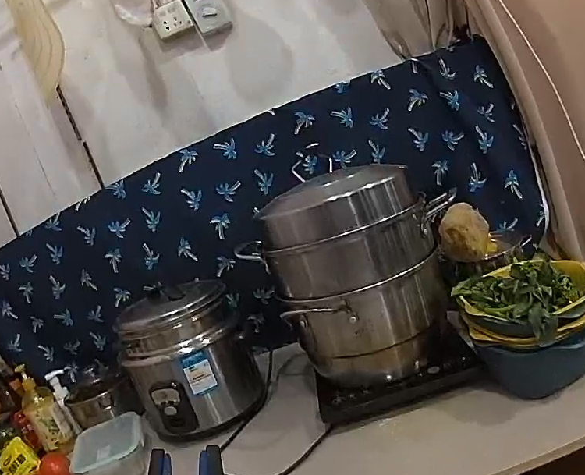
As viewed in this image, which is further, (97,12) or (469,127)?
(97,12)

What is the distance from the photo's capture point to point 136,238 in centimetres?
107.6

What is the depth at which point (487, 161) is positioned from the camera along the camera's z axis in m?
0.982

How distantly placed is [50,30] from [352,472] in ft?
3.205

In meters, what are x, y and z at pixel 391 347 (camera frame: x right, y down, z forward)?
(0.157, 0.163, 0.729)

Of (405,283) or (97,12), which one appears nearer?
(405,283)

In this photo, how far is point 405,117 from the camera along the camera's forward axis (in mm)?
1060

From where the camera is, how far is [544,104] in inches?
35.62

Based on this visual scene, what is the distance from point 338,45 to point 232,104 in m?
0.308

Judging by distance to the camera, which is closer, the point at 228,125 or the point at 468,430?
the point at 468,430

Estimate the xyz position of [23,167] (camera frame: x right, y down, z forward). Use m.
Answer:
(-0.705, -0.220, 1.155)

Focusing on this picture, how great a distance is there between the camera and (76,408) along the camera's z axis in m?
0.982

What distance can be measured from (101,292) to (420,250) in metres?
0.769

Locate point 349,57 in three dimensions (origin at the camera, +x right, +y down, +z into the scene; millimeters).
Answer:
(156, -454, 1155)

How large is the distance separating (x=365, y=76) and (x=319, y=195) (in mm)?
458

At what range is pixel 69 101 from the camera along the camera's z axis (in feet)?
3.732

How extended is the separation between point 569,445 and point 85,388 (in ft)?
3.287

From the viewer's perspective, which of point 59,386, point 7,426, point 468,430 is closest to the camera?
point 468,430

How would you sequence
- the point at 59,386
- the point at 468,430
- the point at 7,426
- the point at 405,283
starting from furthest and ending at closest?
the point at 59,386 → the point at 7,426 → the point at 405,283 → the point at 468,430

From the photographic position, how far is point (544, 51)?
861 millimetres

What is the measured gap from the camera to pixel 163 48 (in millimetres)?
1133

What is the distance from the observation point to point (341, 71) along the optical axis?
1.159 meters

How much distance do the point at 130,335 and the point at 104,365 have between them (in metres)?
0.419
